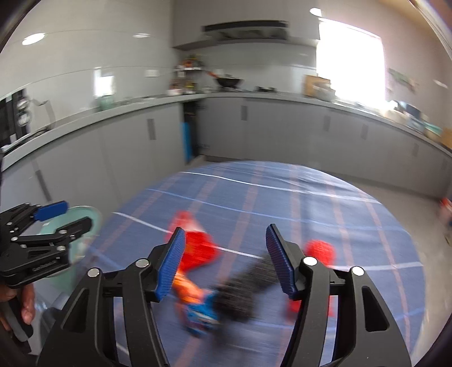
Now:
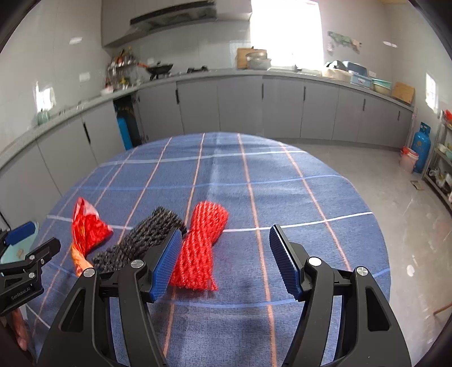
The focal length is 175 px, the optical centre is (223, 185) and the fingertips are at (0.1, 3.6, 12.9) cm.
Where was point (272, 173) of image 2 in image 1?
[358, 220]
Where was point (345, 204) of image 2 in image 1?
[406, 255]
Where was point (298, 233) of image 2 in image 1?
[378, 274]
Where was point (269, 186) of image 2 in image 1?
[357, 232]
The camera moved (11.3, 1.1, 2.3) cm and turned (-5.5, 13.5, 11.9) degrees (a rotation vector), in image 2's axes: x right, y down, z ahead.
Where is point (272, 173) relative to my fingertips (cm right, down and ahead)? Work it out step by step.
Same point in image 1: (358, 220)
Lens distortion: too large to triangulate
Depth ≈ 28.9 cm
Right of the camera ≈ 8.3 cm
Down from the camera ≈ -1.9 cm
From the fingertips = (right, down, depth) − fingertips = (8.3, -1.9, 28.9) − (0.1, 3.6, 12.9) = (8.2, -5.5, 16.0) cm
Between the fingers? no
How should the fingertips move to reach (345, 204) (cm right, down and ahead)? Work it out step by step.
Same point in image 1: (406, 255)
Lens distortion: too large to triangulate
Depth ≈ 20.7 cm
Right of the camera ≈ 17.6 cm
Down from the camera ≈ 2.8 cm
From the fingertips = (right, down, depth) − fingertips = (17.6, 2.8, 20.7) − (0.1, 3.6, 12.9) = (17.5, -0.8, 7.8) cm
Between the fingers? no
